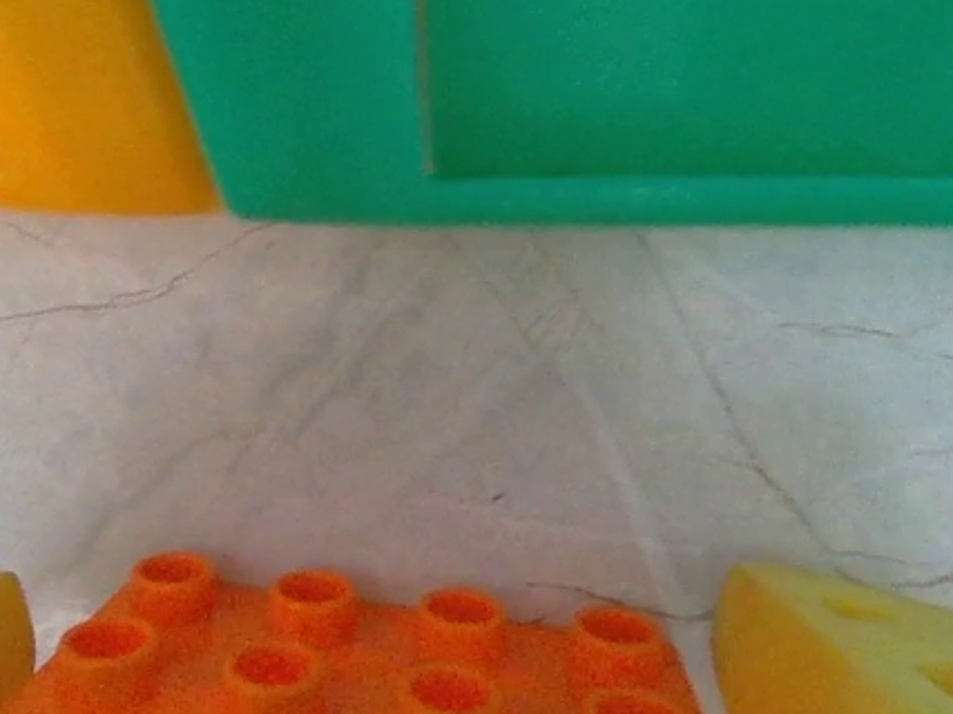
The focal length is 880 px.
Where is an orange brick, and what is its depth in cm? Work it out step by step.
Pixel: (204, 699)
Edge pixels: (30, 684), (686, 684)
Size in the image = 686 − 30 = 656 px
Physical size ≈ 6.2 cm
Depth = focal length × physical size ÷ size in the image = 880 × 6.2 ÷ 656 = 8.3 cm
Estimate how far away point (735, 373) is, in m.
0.09
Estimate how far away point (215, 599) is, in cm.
10.0
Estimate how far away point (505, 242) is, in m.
0.10
